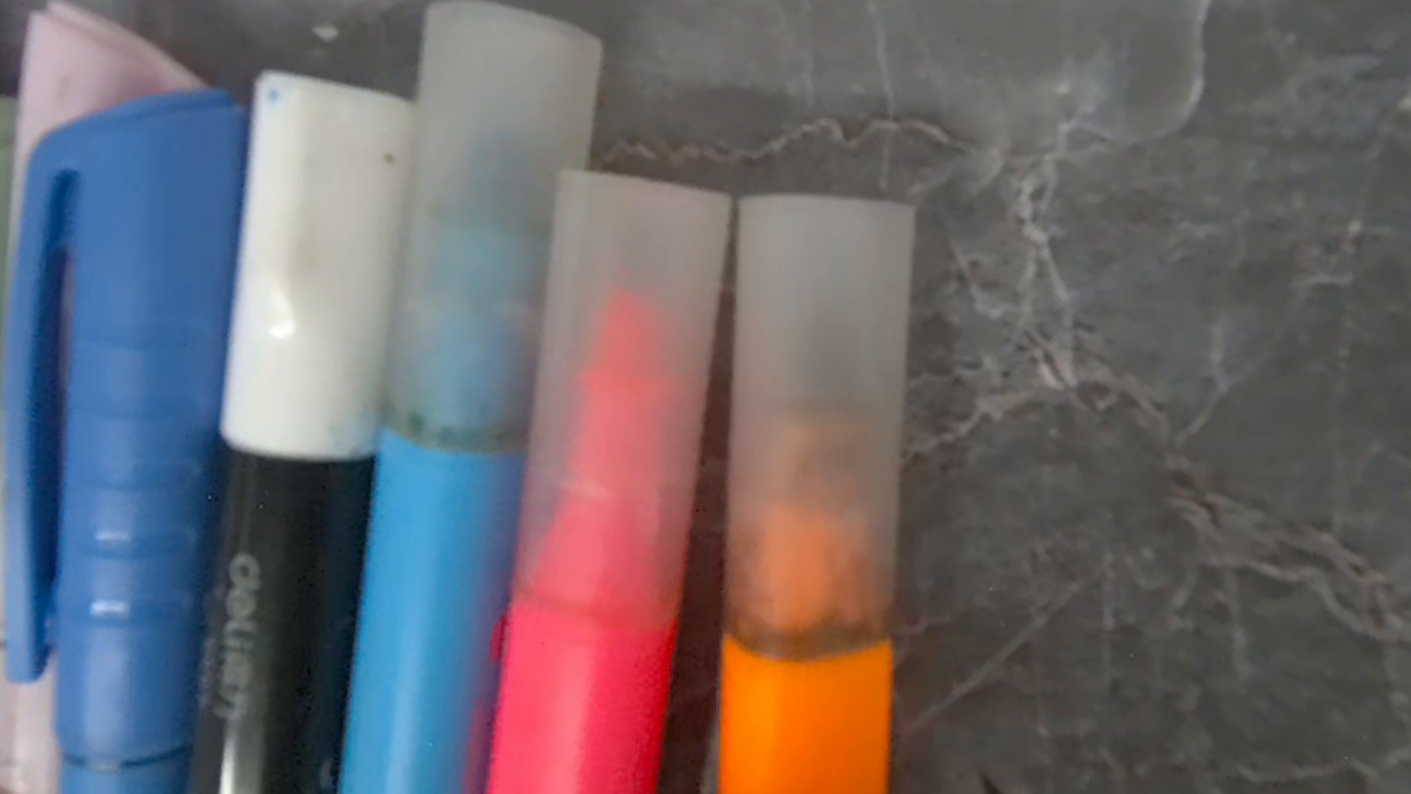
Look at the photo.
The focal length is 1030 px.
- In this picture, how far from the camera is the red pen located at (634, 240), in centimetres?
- 8.8 centimetres
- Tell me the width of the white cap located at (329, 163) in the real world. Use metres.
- 0.014 metres
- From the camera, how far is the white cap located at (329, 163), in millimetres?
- 88 millimetres
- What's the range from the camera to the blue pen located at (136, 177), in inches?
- 3.5 inches
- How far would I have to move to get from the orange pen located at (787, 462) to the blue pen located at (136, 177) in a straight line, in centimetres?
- 6.1 centimetres
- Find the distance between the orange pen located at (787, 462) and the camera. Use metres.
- 0.089 metres
